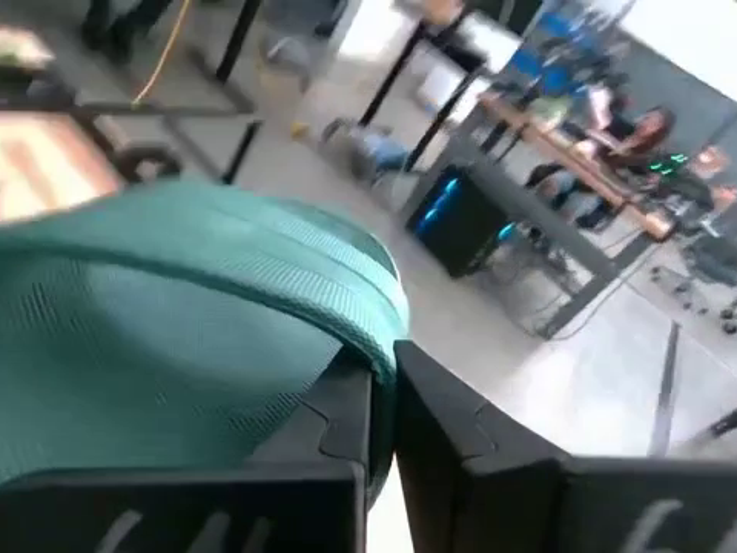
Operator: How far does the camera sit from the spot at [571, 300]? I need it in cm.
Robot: Approximately 289.9 cm.
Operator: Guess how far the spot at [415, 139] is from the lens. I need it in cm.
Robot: Approximately 371.9 cm.
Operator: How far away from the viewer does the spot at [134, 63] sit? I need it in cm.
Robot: Approximately 262.9 cm.
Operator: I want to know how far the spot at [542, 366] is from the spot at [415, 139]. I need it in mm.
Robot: Approximately 1929 mm.
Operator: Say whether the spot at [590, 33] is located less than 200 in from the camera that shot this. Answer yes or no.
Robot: Yes.
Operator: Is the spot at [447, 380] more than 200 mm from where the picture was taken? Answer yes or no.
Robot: No.
